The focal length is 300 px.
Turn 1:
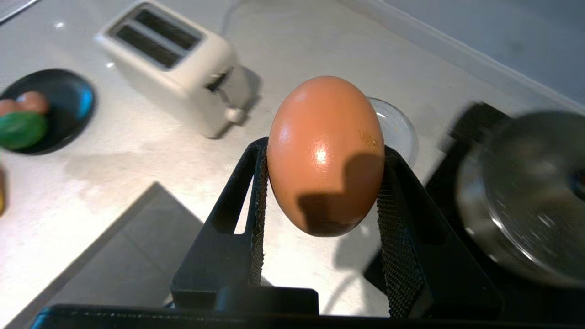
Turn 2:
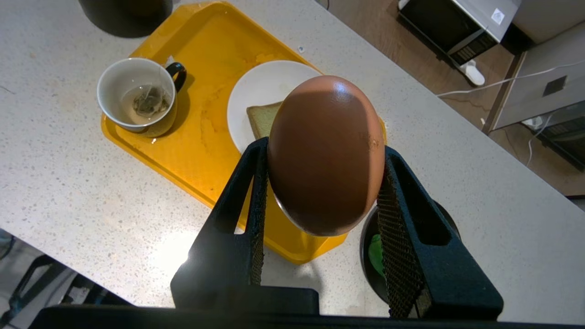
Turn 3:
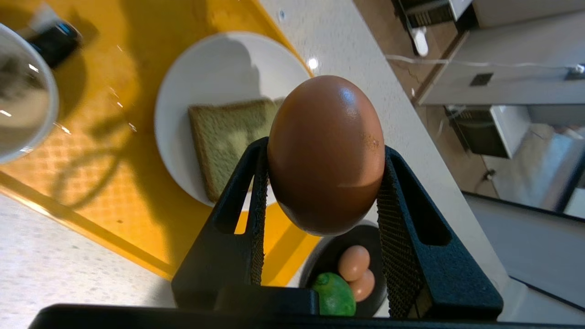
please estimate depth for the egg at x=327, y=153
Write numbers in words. Nine centimetres.
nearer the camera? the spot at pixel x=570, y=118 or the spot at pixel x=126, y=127 The spot at pixel x=126, y=127.
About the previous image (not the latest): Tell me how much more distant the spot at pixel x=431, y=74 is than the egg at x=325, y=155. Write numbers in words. One hundred fifty-five centimetres.
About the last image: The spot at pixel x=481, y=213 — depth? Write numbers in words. One hundred eleven centimetres.
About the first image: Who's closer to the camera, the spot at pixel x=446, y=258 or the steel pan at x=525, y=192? The spot at pixel x=446, y=258.
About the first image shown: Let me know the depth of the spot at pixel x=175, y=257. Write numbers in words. Fifty centimetres.
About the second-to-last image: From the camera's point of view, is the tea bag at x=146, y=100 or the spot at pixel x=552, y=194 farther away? The spot at pixel x=552, y=194.
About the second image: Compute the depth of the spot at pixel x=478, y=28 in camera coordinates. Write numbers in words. One hundred forty-five centimetres.
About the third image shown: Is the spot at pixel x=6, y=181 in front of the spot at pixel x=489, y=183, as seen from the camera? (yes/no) Yes.
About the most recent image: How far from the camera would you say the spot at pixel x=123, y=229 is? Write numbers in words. Thirty centimetres.
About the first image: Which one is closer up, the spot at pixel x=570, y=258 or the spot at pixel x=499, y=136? The spot at pixel x=570, y=258.
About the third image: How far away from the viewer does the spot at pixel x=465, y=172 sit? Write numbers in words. Two hundred twenty-one centimetres.
